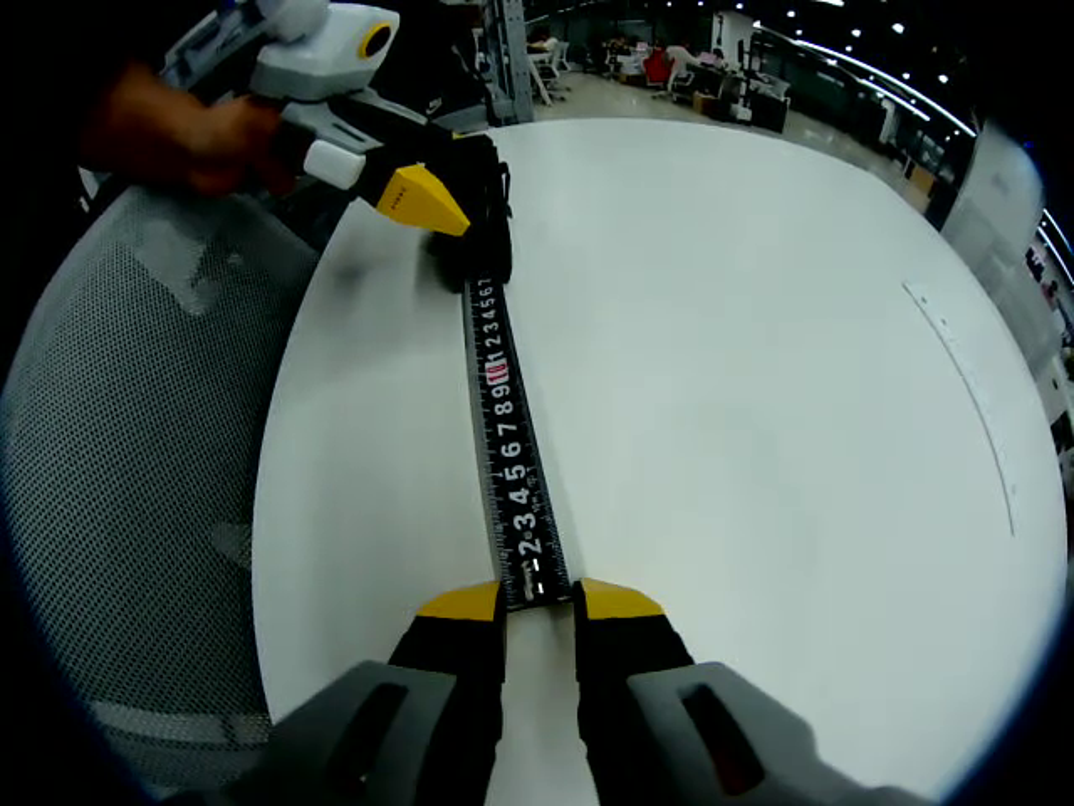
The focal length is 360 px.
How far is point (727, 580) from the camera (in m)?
0.122
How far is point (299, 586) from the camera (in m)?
0.129
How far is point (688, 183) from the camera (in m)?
0.282
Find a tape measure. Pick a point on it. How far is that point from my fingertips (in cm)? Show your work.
Where the fingertips would meet: pixel (553, 577), depth ~ 12.5 cm
Tape measure: pixel (524, 533), depth ~ 12.5 cm
Ahead = object depth - fingertip depth = 12.5 - 12.5 = 0.0 cm
Right of the fingertips ~ -1.1 cm
Down from the fingertips ~ -1.9 cm
Total distance = sqrt(ahead**2 + right**2 + down**2) = sqrt(0.0**2 + (-1.1)**2 + (-1.9)**2) = 2.2 cm
